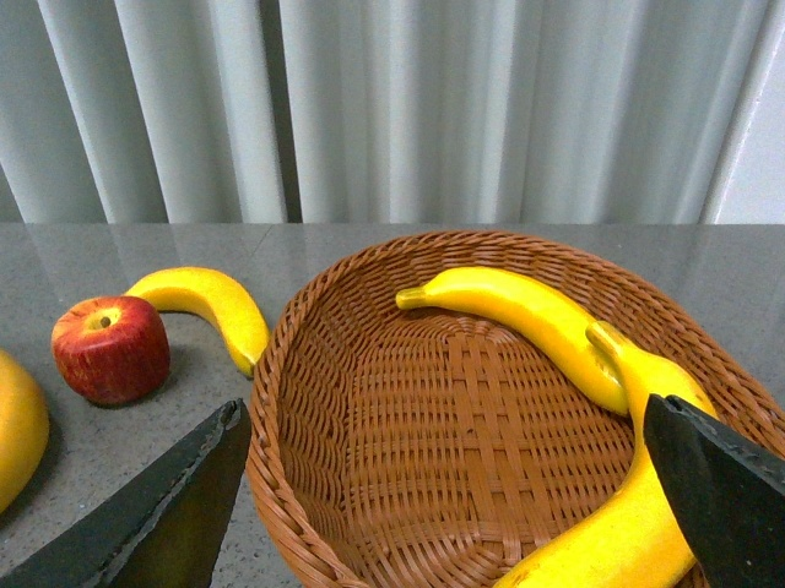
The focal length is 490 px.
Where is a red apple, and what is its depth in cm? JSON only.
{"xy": [111, 343], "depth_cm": 30.7}
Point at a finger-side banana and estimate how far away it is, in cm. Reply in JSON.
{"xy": [513, 299], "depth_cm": 36.7}
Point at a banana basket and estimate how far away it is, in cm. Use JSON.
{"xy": [426, 447], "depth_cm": 28.6}
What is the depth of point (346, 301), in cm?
36.8
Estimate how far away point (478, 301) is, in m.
0.382
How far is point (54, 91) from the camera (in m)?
0.575
